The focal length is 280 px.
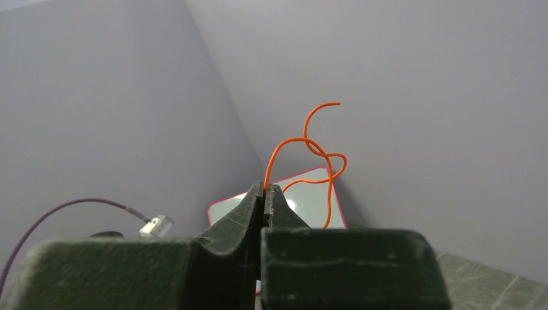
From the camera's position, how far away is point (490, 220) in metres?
0.602

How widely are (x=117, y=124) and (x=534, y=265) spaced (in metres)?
1.044

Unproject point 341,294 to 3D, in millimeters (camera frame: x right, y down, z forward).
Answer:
(7, 15, 29)

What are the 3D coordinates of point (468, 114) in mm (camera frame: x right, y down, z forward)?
(351, -72, 516)

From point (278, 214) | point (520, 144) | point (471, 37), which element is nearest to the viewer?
point (278, 214)

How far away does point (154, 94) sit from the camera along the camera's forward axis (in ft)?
2.669

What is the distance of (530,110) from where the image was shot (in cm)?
45.0

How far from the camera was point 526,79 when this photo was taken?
428 mm

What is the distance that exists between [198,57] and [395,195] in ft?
2.373

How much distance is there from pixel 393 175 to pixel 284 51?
0.422 metres

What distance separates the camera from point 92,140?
2.348 ft

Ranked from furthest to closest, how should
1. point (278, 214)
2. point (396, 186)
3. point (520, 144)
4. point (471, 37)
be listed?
point (396, 186), point (520, 144), point (471, 37), point (278, 214)

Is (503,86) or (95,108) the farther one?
(95,108)

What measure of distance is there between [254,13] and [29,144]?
613 millimetres

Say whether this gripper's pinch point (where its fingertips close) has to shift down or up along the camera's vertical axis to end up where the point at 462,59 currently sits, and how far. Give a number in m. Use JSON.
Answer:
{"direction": "up", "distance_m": 0.178}

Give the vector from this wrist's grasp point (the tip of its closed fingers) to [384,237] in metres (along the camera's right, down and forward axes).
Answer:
(0.018, -0.009, -0.116)

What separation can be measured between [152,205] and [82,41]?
1.542 feet

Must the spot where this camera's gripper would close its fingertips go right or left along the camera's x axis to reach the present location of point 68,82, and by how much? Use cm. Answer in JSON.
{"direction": "left", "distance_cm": 50.3}

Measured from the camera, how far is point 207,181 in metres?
0.965

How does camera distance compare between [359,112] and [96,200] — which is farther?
[96,200]

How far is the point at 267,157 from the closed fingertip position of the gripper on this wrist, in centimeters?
91.5

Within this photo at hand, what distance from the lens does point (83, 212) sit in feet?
2.349

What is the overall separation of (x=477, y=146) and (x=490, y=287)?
34.2 centimetres

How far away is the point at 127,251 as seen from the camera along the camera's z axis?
0.033 metres

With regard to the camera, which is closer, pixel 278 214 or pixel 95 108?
pixel 278 214

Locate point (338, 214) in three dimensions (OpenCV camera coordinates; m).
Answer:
(0.168, 0.172, 0.789)

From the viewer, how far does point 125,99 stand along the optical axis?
760 millimetres
